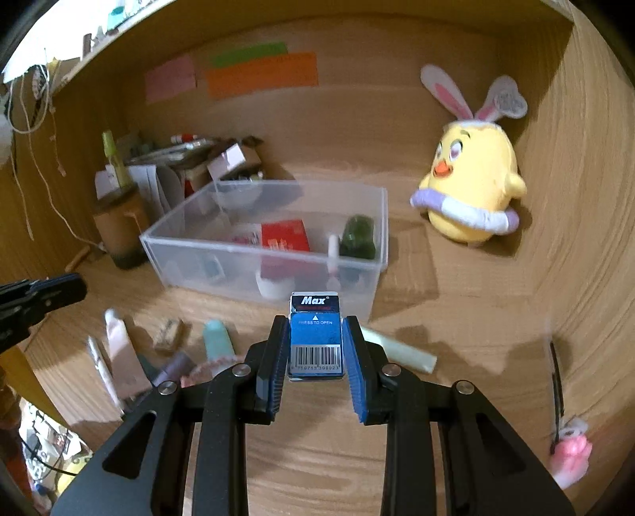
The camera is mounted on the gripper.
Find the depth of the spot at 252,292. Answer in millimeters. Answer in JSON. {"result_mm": 241}
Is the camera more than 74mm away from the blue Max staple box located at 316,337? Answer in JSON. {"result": true}
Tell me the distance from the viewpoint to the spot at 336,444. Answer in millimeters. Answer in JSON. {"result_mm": 138}
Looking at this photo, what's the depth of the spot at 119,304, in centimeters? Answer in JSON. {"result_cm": 25.5}
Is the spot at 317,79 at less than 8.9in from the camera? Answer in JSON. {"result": false}
